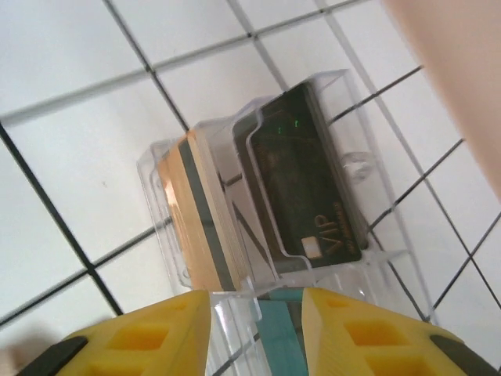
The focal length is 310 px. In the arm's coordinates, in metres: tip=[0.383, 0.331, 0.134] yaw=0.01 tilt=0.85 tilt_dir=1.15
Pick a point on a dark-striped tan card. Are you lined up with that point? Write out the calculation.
Dark-striped tan card: at (182, 219)
Spot straight below the gripper: (175, 294)
Error right in the picture ≈ -0.004 m
Error up in the picture ≈ 0.044 m
Picture right, in the arm's axes = (cos(yaw), sin(yaw)) = (cos(0.01), sin(0.01)) = (1.000, 0.010)
Picture up, in the arm's axes = (-sin(yaw), cos(yaw)) = (-0.010, 1.000)
Move = error right × picture right + error up × picture up = -0.004 × (1.000, 0.010) + 0.044 × (-0.010, 1.000) = (-0.004, 0.044) m
New position = tip + move = (0.383, 0.331) + (-0.004, 0.044) = (0.379, 0.375) m
Distance to move = √((-0.004)² + 0.044²) = 0.044 m
Lined up (within 0.02 m)? 0.044 ≥ 0.02, so no
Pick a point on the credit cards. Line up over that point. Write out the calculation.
Credit cards: at (313, 180)
Spot straight below the gripper: (175, 294)
Error right in the picture ≈ 0.047 m
Error up in the picture ≈ 0.056 m
Picture right, in the arm's axes = (cos(yaw), sin(yaw)) = (cos(0.01), sin(0.01)) = (1.000, 0.010)
Picture up, in the arm's axes = (-sin(yaw), cos(yaw)) = (-0.010, 1.000)
Move = error right × picture right + error up × picture up = 0.047 × (1.000, 0.010) + 0.056 × (-0.010, 1.000) = (0.046, 0.056) m
New position = tip + move = (0.383, 0.331) + (0.046, 0.056) = (0.429, 0.387) m
Distance to move = √(0.046² + 0.056²) = 0.072 m
Lined up before moving (within 0.02 m)? 0.072 ≥ 0.02, so no
